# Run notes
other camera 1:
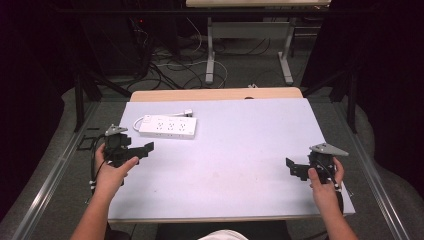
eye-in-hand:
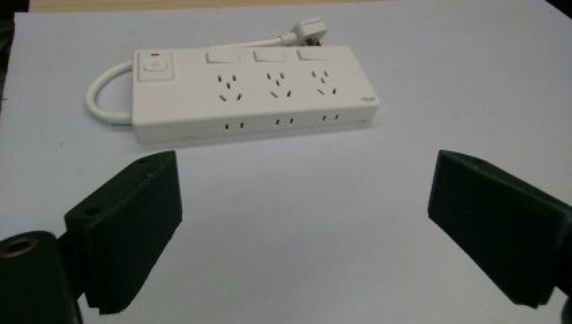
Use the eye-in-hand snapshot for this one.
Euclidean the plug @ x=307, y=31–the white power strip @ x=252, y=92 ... 4 inches
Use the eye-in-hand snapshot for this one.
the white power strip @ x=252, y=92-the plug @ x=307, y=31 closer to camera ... the white power strip
